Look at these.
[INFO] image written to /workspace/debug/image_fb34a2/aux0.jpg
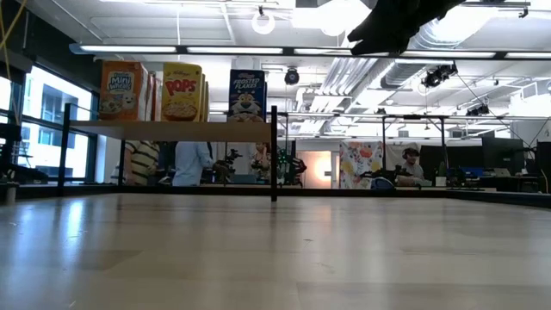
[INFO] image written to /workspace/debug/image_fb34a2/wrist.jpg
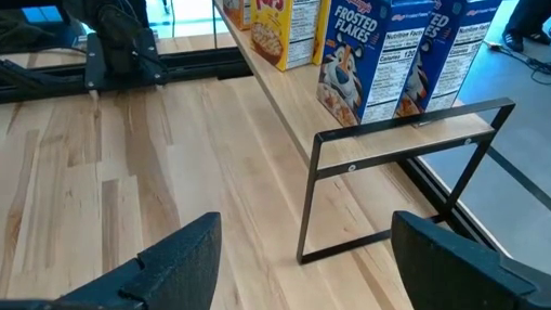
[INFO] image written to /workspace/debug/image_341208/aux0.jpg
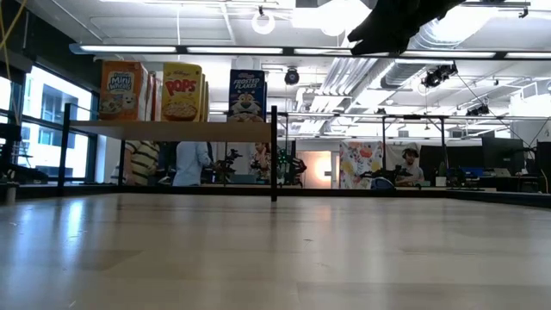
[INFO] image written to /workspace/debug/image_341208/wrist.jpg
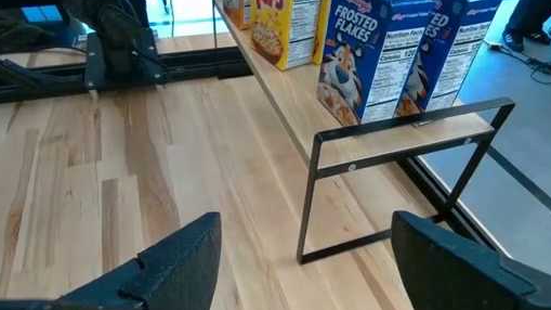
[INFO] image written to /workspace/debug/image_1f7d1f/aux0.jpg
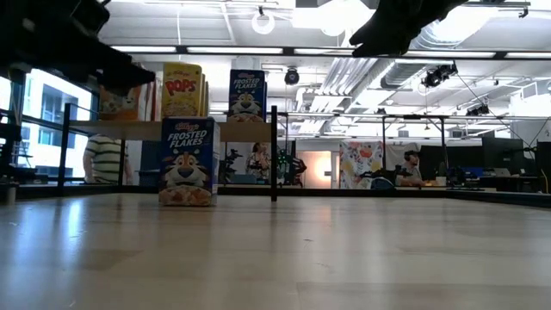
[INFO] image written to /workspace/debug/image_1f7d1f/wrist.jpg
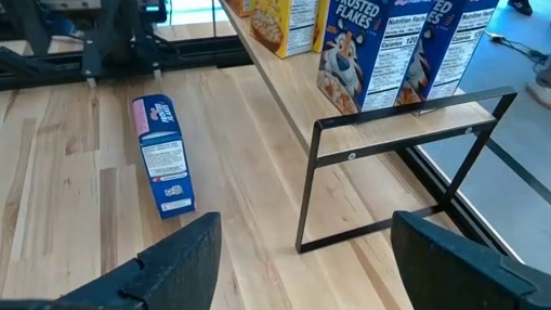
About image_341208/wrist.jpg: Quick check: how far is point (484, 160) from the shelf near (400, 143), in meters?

1.852

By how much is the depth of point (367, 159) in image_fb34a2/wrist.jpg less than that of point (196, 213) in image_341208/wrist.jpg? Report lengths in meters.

0.126

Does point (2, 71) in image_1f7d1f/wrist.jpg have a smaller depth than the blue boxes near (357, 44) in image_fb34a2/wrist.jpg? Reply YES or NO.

NO.

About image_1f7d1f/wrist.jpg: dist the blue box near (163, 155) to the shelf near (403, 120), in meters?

0.232

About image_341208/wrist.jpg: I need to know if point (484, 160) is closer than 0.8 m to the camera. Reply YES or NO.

NO.

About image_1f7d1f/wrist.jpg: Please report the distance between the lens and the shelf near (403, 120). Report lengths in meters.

0.331

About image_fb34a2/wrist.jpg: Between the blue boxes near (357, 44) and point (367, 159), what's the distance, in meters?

0.097

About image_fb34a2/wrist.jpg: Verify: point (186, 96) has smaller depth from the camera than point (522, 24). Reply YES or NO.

YES.

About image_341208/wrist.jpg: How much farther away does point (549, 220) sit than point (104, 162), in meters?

1.099

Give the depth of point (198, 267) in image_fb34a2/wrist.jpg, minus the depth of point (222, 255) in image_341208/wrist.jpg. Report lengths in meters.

-0.310

